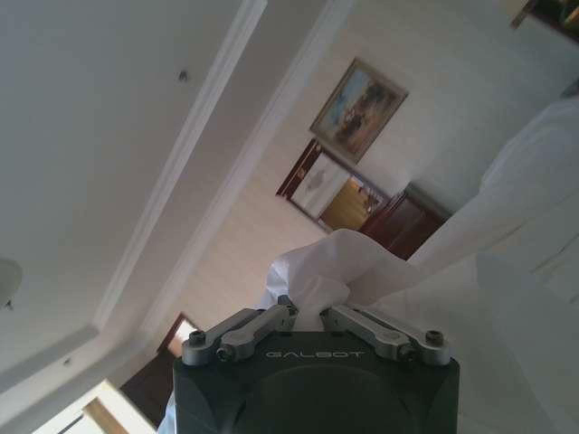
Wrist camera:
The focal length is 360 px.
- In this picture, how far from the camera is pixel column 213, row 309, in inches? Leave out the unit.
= 180.6
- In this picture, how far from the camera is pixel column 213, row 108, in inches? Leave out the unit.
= 112.3
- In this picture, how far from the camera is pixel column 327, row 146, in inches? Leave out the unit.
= 138.9
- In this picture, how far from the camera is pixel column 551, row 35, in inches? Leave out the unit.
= 104.6
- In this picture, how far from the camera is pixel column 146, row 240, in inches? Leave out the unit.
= 136.1
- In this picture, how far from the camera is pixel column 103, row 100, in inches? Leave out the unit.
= 81.7
